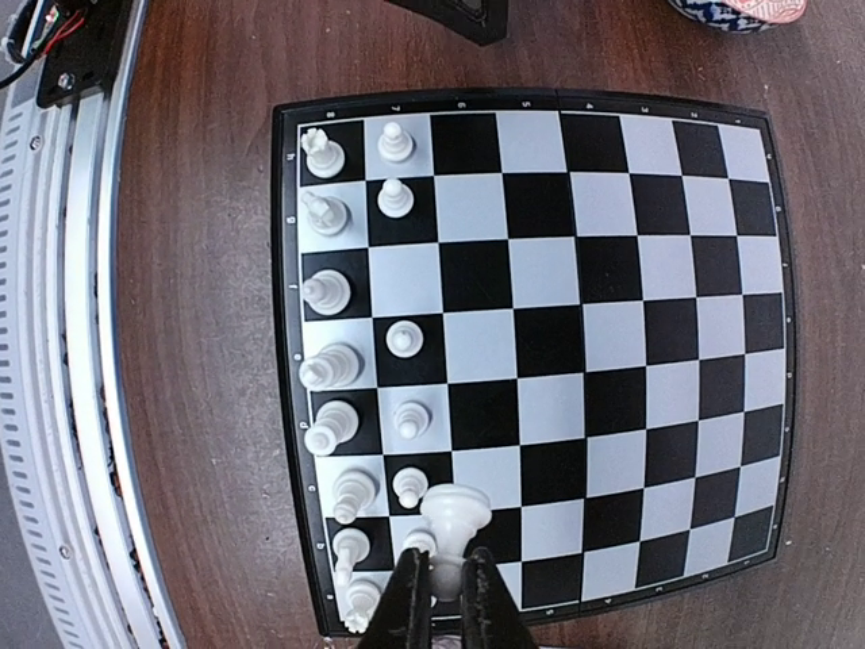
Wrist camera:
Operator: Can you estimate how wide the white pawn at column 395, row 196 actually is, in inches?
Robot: 0.6
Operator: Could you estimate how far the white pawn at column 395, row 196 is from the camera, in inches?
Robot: 7.8
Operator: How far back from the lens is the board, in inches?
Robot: 8.1
